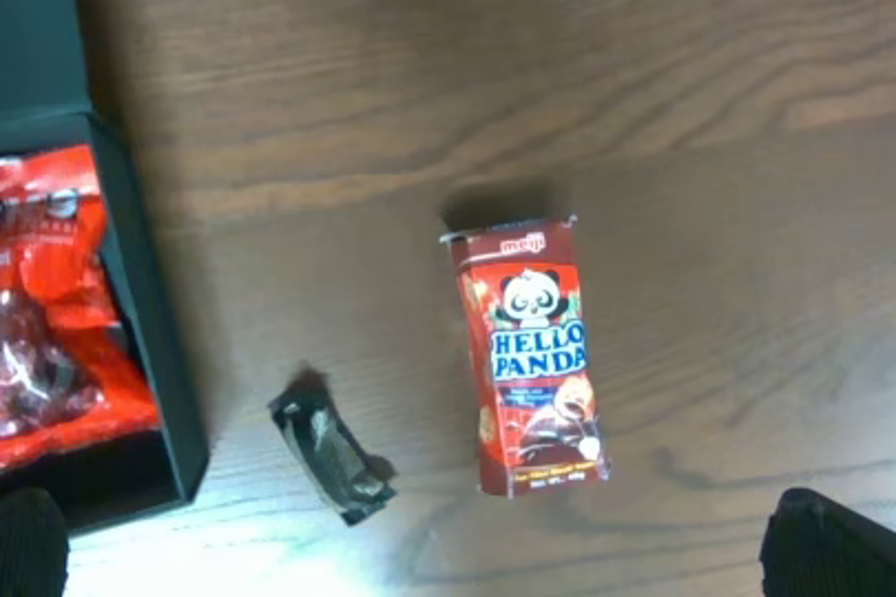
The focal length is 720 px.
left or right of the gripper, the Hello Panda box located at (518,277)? right
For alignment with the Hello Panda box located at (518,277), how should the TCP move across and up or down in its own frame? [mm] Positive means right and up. [54, -81]
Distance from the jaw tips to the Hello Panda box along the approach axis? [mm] 272
